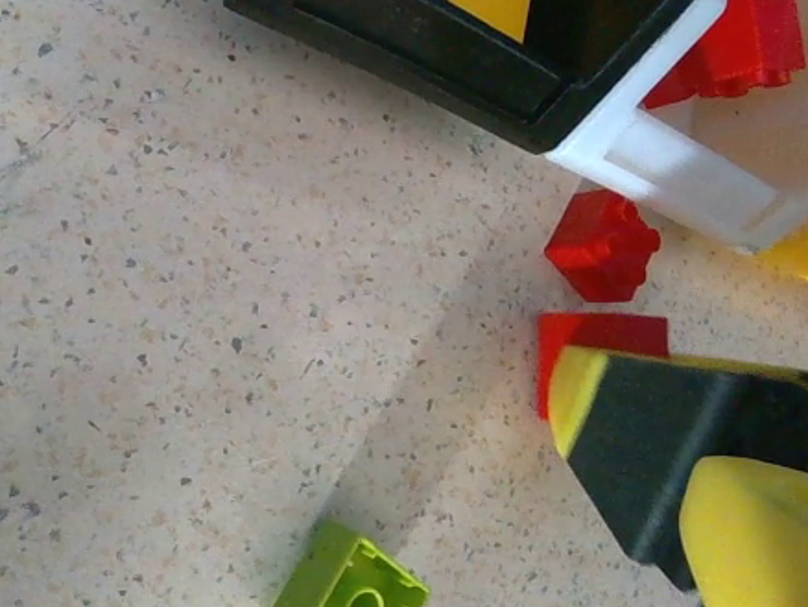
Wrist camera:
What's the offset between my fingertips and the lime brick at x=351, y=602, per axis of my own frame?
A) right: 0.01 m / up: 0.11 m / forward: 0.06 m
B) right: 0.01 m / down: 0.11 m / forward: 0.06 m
B)

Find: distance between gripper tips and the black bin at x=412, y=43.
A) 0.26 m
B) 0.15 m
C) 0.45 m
B)

